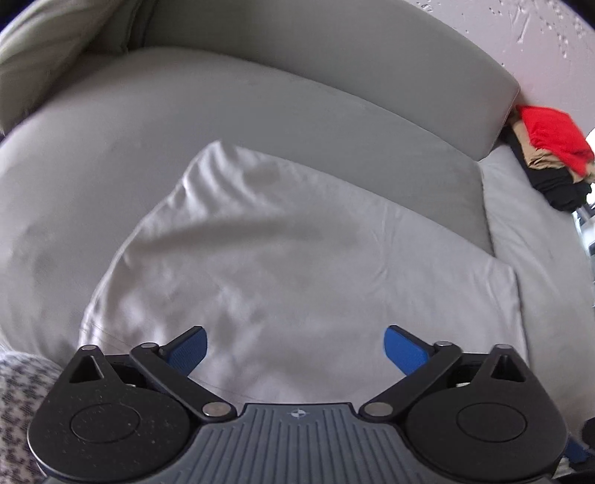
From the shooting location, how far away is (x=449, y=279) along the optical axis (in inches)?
10.17

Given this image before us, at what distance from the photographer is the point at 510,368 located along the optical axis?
0.236ft

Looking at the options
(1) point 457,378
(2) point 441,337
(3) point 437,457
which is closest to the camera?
(3) point 437,457

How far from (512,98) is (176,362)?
733mm

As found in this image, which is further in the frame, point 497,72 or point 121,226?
point 497,72

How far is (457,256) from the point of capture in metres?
0.285

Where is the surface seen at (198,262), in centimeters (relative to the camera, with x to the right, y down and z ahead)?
(-7.2, -0.2, 18.7)

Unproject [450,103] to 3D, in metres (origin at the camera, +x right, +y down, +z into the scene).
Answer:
(0.315, -0.339, 0.449)

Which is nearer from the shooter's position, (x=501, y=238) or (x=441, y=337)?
(x=441, y=337)

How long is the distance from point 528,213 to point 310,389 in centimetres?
46.6

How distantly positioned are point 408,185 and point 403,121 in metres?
0.197

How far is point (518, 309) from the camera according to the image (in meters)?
0.275

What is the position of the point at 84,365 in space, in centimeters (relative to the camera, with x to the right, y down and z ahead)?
(-7.5, 3.5, 7.1)

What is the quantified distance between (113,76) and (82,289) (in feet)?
1.287

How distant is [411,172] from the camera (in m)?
0.358

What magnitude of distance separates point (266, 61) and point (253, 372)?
0.594 meters

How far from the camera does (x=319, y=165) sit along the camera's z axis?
11.90 inches

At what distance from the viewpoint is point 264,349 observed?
0.167 meters

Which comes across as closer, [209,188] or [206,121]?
[209,188]

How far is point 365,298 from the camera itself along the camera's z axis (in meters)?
0.212

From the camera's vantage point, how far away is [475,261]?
0.942 feet

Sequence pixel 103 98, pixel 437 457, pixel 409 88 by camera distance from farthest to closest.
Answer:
pixel 409 88 > pixel 103 98 > pixel 437 457

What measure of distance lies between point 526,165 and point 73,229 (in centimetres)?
71.4
